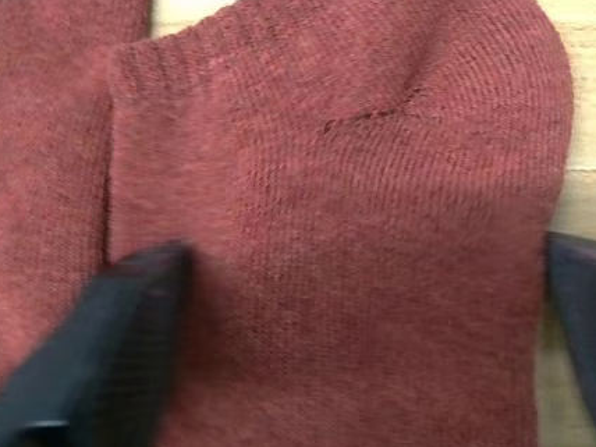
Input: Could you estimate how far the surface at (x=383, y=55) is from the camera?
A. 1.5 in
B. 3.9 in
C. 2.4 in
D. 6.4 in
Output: B
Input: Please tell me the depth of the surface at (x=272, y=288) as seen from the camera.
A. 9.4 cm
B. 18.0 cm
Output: A
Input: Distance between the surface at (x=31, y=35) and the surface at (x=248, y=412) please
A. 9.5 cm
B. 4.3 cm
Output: A
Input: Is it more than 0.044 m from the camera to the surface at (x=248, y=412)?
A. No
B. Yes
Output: B
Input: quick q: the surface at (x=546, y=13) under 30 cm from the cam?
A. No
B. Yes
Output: B
